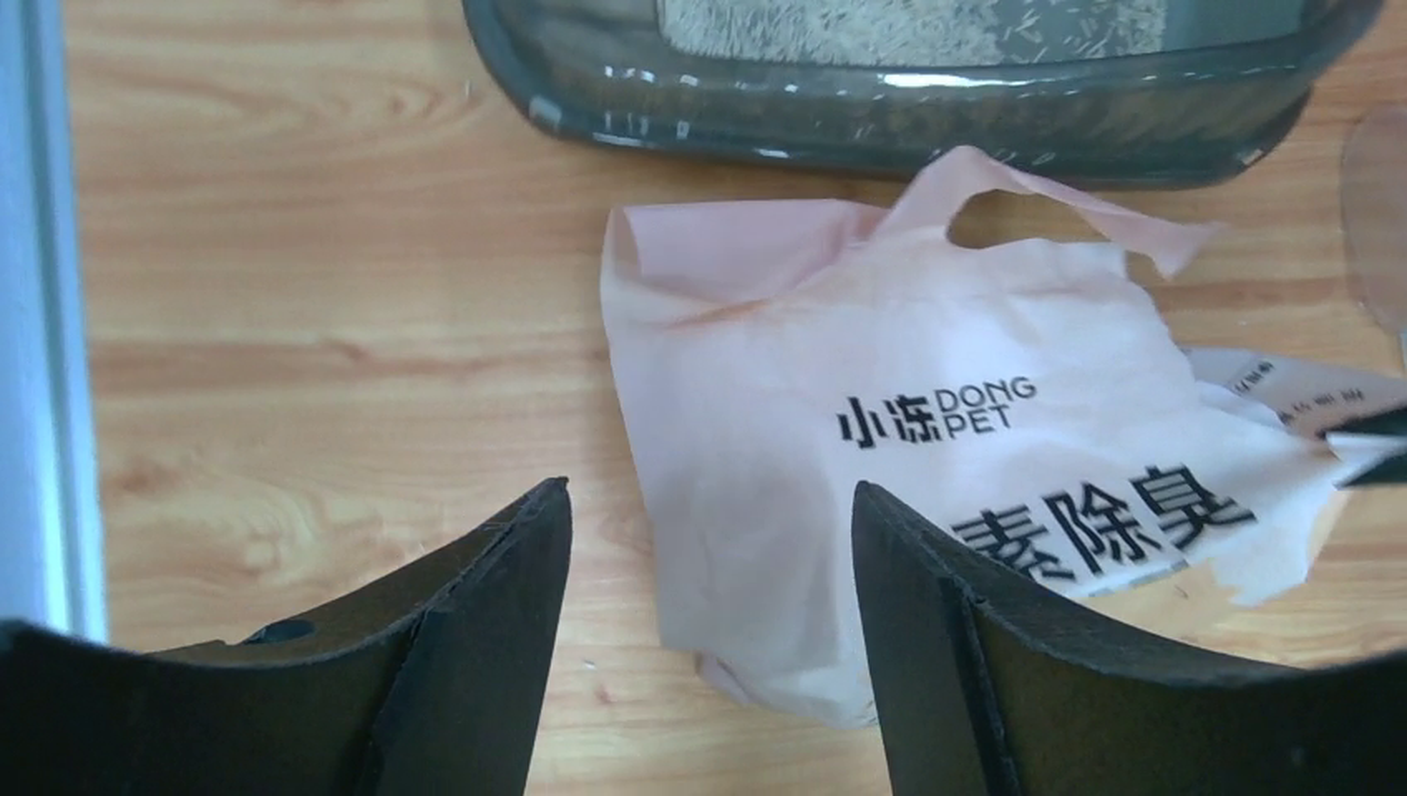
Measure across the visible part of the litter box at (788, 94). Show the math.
Real size ≈ 30.2 cm
Edges: (508, 94), (1308, 94)
Size in the image = 1308 − 508 = 800 px
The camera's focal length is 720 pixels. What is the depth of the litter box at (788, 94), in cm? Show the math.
Depth = focal length × real size ÷ size in the image = 720 × 30.2 ÷ 800 = 27.2 cm
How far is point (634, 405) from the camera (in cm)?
19.7
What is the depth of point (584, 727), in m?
0.341
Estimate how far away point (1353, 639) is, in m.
0.381
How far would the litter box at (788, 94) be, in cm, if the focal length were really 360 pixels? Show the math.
Depth = focal length × real size ÷ size in the image = 360 × 30.2 ÷ 800 = 13.6 cm
